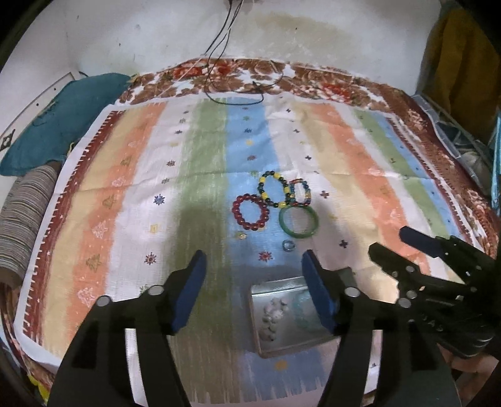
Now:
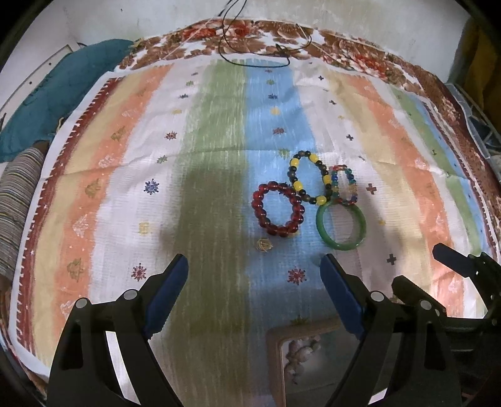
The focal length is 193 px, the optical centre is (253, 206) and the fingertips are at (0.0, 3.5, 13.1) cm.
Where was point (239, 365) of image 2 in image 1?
[226, 324]
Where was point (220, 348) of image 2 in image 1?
[211, 311]
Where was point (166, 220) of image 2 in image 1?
[171, 222]
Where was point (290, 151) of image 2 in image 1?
[259, 172]
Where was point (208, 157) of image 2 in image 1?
[199, 178]
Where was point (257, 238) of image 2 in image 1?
[235, 232]
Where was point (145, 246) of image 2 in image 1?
[155, 241]
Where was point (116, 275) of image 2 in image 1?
[132, 263]
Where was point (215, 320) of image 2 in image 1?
[206, 289]
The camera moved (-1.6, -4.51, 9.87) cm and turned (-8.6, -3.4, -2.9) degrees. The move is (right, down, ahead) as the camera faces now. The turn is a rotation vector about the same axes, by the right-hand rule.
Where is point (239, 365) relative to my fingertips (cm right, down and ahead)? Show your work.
Same point in image 1: (226, 324)
Lens distortion: too large to triangulate
Depth ≈ 15.4 cm
Right of the camera ≈ -1.5 cm
Down from the camera ≈ 17.0 cm
From the fingertips = (right, down, depth) − fingertips = (-1.5, 17.0, 15.4) − (0.0, 3.5, 13.1) = (-1.5, 13.5, 2.3) cm
Between the fingers? no
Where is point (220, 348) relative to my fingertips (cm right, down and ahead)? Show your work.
Same point in image 1: (211, 311)
Lens distortion: too large to triangulate
Depth ≈ 16.2 cm
Right of the camera ≈ -3.6 cm
Down from the camera ≈ 15.1 cm
From the fingertips = (right, down, depth) − fingertips = (-3.6, 15.1, 16.2) − (0.0, 3.5, 13.1) = (-3.6, 11.6, 3.1) cm
Between the fingers? no
